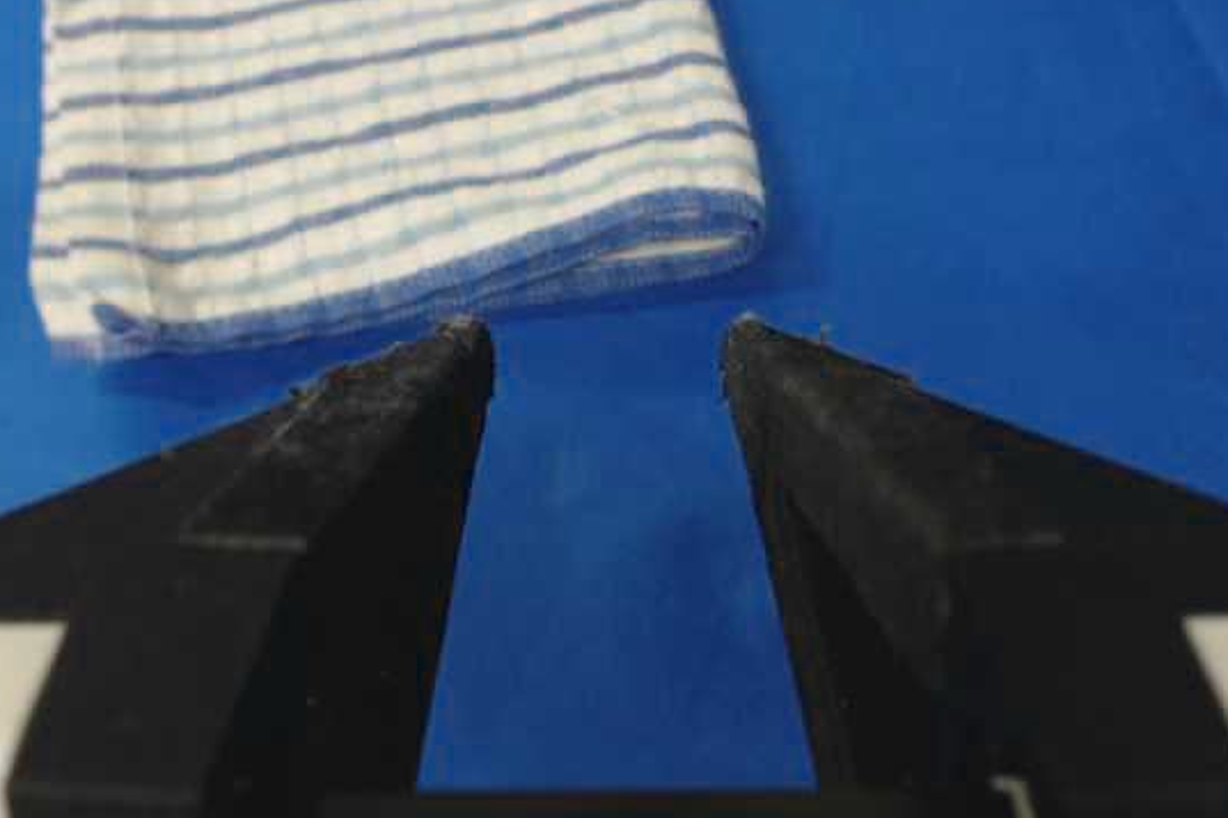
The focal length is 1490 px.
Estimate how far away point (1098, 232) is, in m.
0.371
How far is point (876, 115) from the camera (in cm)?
39.7
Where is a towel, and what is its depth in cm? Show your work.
Position in the image: (470, 108)
Endpoints: (40, 166), (728, 71)
Apparent size = sqrt((728 - 40)**2 + (166 - 71)**2) = 695 px
Physical size ~ 18.2 cm
Distance = focal length * physical size / apparent size = 1490 * 18.2 / 695 = 39.0 cm
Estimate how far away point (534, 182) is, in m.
0.377
